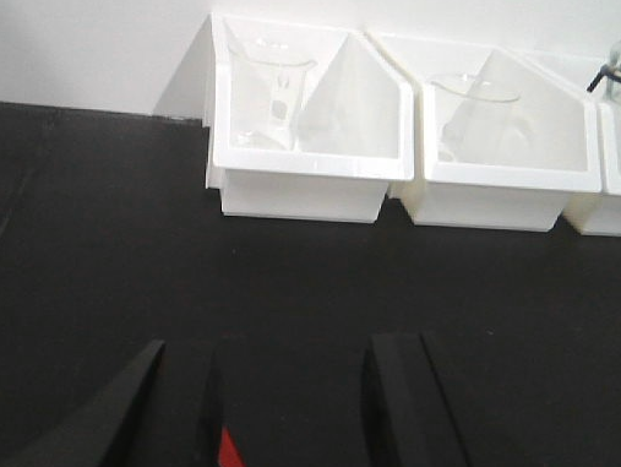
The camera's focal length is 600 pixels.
What's the range from the camera to the spot at pixel (x=262, y=173)?
A) 21.1cm
B) 45.2cm
B

What is the Euclidean distance between the spot at pixel (x=417, y=212) and the spot at pixel (x=380, y=206)?
A) 3.5cm
B) 5.2cm
A

Is the spot at pixel (x=380, y=206) out past 20cm from the camera?
A) Yes
B) No
A

Depth-wise, the spot at pixel (x=195, y=278) or the spot at pixel (x=36, y=1): which comes first?
A) the spot at pixel (x=195, y=278)
B) the spot at pixel (x=36, y=1)
A

Can you tell how far the spot at pixel (x=151, y=144) is from the camera?
A) 56.8cm
B) 86.8cm
A

Tell me how far into the scene the spot at pixel (x=417, y=212) sits, measured from the camera.
A) 51.1cm
B) 84.7cm
A

